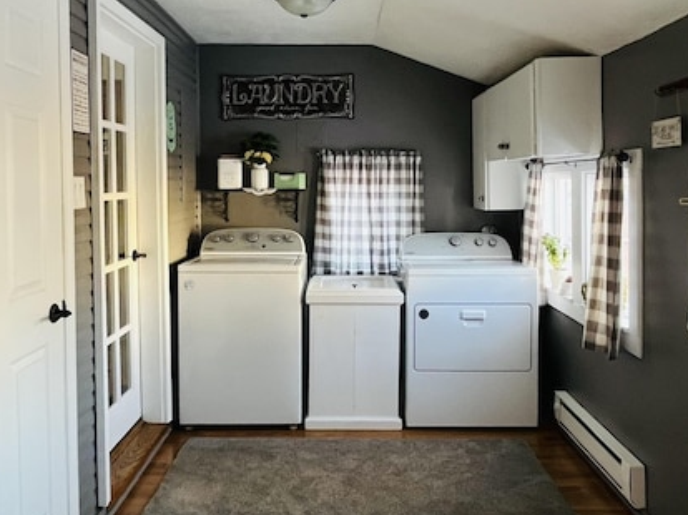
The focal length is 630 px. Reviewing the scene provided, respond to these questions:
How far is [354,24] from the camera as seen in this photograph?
350 centimetres

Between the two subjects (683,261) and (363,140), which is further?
(363,140)

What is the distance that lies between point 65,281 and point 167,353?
1.44m

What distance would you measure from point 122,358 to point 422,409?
5.33 feet

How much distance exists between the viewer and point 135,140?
3.21m

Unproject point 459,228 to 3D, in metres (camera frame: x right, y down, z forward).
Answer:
(0.76, -0.19, 4.15)

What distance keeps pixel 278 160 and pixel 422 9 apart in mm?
1493

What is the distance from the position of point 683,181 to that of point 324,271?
7.61 feet

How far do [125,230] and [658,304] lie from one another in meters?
2.44

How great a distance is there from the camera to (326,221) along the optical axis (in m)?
4.05

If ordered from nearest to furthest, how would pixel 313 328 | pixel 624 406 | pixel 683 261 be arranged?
pixel 683 261 → pixel 624 406 → pixel 313 328

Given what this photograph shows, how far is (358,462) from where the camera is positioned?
3.20 metres

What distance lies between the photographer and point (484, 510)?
273cm

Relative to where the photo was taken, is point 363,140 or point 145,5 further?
point 363,140

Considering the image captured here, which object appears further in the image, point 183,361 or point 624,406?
point 183,361

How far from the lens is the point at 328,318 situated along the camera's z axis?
357 centimetres

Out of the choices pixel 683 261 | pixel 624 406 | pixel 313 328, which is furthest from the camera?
pixel 313 328

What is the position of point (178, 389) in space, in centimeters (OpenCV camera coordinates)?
(-92, 73, 362)

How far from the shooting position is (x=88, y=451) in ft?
8.01

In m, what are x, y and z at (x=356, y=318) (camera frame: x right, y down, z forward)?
(0.07, 0.33, 3.56)

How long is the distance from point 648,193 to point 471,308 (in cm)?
129

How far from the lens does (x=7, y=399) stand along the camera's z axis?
185 cm

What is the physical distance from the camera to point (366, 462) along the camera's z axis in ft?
10.5
